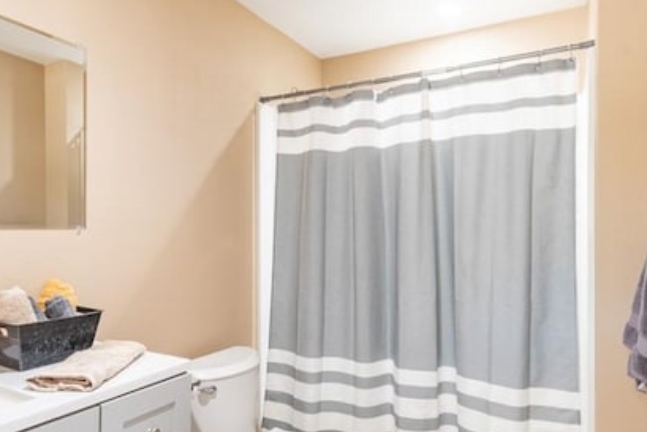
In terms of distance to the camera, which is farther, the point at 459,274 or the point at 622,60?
the point at 459,274

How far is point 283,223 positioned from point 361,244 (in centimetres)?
43

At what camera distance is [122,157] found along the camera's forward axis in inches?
67.7

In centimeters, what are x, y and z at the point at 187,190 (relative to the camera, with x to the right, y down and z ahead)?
(-61, -11, 205)

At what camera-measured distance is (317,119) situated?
7.86 feet

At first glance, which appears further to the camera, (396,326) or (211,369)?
(396,326)

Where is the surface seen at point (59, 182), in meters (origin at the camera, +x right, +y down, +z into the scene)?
(-0.88, -0.11, 1.49)

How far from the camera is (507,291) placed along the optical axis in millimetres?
1999

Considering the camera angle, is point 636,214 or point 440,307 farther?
point 440,307

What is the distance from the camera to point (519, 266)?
78.2 inches

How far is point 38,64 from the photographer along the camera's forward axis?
4.72 ft

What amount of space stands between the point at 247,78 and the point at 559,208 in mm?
1580

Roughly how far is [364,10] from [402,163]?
3.08 feet

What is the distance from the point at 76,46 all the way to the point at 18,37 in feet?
0.63

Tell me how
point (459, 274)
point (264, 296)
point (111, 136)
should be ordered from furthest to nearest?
point (264, 296)
point (459, 274)
point (111, 136)

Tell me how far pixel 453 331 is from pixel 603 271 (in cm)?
64

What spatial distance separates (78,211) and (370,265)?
131cm

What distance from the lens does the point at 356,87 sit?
7.69ft

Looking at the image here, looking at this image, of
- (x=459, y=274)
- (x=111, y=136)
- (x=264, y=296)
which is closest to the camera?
(x=111, y=136)

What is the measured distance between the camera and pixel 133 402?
1188 mm

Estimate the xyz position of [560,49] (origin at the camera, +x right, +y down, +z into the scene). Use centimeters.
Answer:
(89, -63, 192)

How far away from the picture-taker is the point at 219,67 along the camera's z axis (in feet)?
7.47

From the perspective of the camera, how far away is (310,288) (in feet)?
7.72
